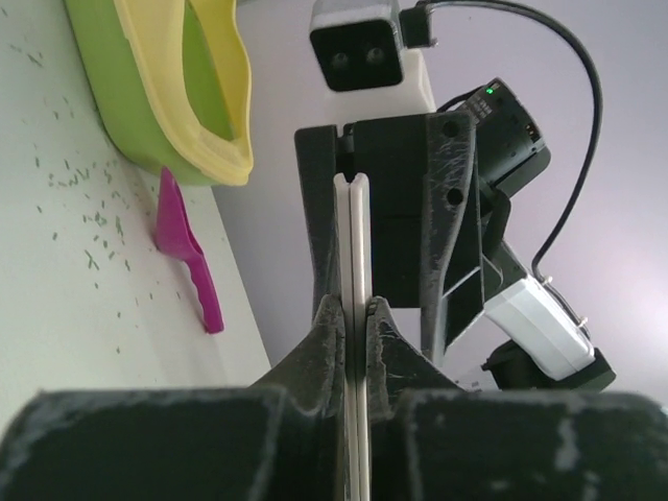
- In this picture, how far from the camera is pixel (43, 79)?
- 464 mm
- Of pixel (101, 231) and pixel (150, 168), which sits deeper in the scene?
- pixel (150, 168)
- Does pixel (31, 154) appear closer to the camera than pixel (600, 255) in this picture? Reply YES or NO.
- YES
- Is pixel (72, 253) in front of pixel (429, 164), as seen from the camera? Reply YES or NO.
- NO
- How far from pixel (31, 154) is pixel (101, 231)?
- 95 mm
